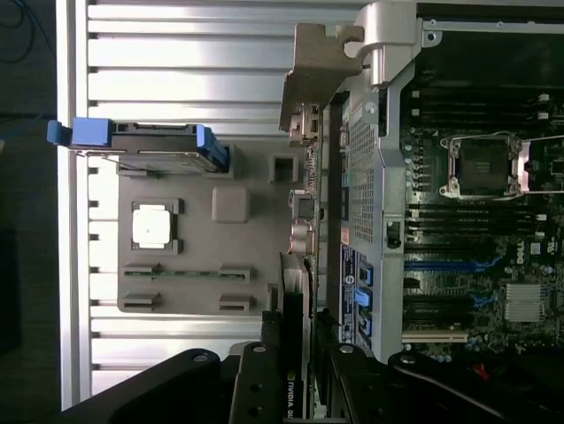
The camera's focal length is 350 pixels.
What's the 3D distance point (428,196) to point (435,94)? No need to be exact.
12 cm
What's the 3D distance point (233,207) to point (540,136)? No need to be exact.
38 cm
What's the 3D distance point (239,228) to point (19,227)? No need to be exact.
130 cm
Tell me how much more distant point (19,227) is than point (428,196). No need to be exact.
90 cm
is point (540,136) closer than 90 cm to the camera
yes
